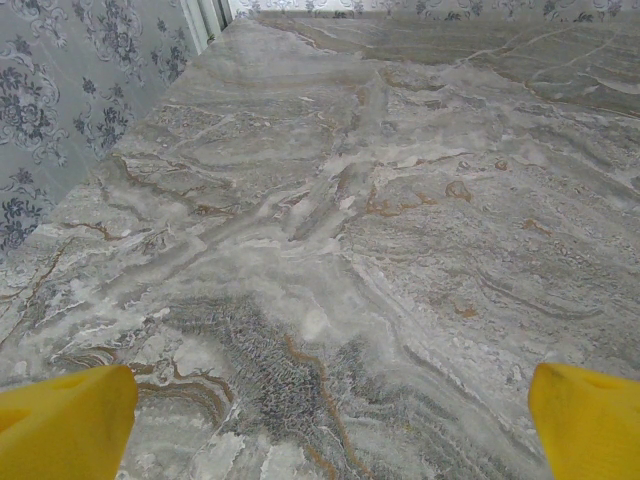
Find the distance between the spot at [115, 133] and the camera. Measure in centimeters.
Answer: About 34.8 cm.
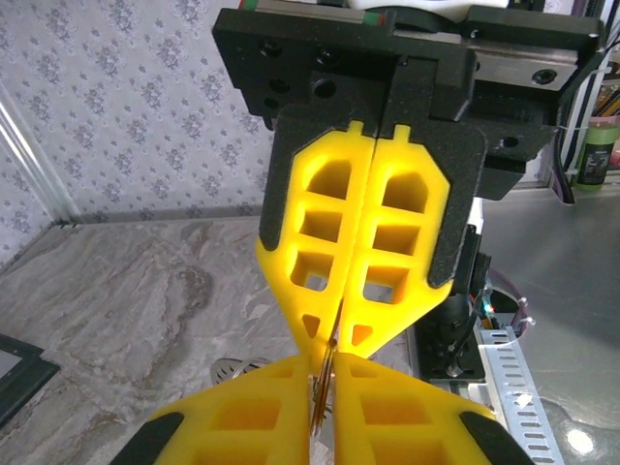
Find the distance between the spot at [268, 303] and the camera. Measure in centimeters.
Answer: About 54.8 cm.
